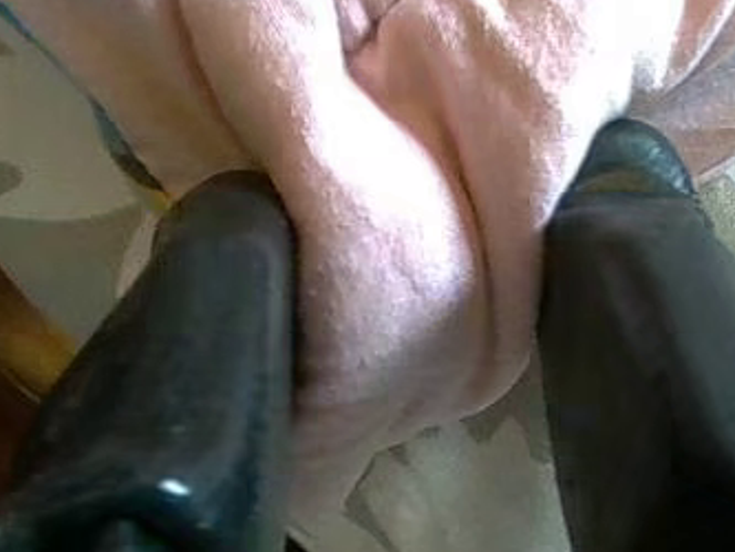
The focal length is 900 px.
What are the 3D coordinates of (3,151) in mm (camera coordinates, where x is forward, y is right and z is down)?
(120, -49, -17)

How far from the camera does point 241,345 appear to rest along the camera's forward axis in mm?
63

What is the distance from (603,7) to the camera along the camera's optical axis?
0.08m

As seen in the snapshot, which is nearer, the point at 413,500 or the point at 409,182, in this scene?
the point at 409,182

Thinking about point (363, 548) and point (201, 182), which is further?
point (363, 548)

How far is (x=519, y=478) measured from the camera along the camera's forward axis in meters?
0.11

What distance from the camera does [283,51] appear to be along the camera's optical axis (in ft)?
0.27

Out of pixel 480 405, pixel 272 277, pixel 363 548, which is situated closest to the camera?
pixel 272 277

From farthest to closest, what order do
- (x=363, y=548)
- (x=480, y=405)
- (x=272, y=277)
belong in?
(x=363, y=548)
(x=480, y=405)
(x=272, y=277)

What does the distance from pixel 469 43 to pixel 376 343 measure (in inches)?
1.11

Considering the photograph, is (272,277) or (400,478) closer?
(272,277)

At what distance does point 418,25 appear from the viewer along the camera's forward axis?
8.1 centimetres

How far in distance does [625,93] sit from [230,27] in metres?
0.04

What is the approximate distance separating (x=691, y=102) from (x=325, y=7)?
44 mm

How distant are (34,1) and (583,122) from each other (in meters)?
0.06

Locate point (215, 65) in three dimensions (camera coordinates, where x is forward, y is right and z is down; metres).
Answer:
(0.083, -0.014, -0.020)

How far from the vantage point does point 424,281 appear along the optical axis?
80 millimetres

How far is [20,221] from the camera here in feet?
0.41

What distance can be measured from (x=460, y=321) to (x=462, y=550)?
0.05 meters

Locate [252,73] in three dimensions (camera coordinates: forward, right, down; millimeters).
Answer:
(81, -11, -18)

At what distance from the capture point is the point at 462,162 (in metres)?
0.08

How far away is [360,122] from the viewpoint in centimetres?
8.1
